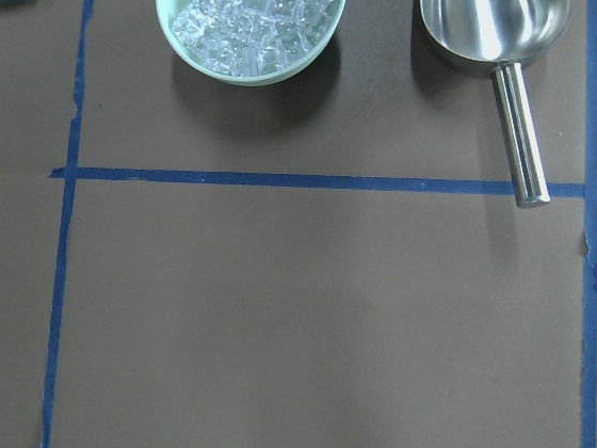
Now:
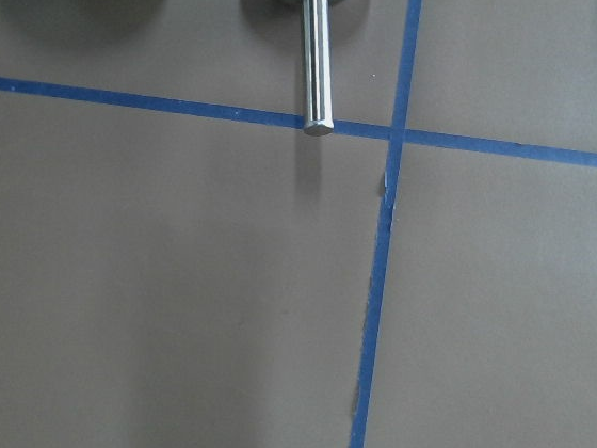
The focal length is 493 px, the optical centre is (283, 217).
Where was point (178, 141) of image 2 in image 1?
[367, 217]
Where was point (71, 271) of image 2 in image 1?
[277, 352]
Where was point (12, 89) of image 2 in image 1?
[201, 181]
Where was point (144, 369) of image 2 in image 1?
[358, 446]
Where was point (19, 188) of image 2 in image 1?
[218, 275]
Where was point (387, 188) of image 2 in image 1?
[589, 247]
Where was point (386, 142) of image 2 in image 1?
[582, 200]
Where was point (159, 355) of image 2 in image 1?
[372, 431]
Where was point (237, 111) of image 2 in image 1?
[422, 182]
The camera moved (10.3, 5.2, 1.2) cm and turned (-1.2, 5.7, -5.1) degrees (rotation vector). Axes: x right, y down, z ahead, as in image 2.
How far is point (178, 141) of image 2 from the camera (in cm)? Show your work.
Same point in image 1: (367, 217)
Lens distortion: small
Without the rotation = (367, 217) rotated by (1.2, -5.7, 5.1) degrees = (317, 212)
Parallax in x = 317 - 178 = 139 px
Pixels from centre = 317 - 283 = 34 px
Depth = (focal length * move right - pixels from centre * move ahead) / parallax = (493 * 10.3 - 34 * 1.2) / 139 = (5077.9 - 40.8) / 139 = 5037.1 / 139 = 36.2 cm
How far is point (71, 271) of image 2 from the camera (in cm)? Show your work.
Same point in image 1: (277, 352)
Lens distortion: small
Without the rotation = (277, 352) rotated by (1.2, -5.7, 5.1) degrees = (216, 339)
Parallax in x = 216 - 71 = 145 px
Pixels from centre = 216 - 283 = -67 px
Depth = (focal length * move right - pixels from centre * move ahead) / parallax = (493 * 10.3 - (-67) * 1.2) / 145 = (5077.9 - (-80.4)) / 145 = 5158.3 / 145 = 35.6 cm
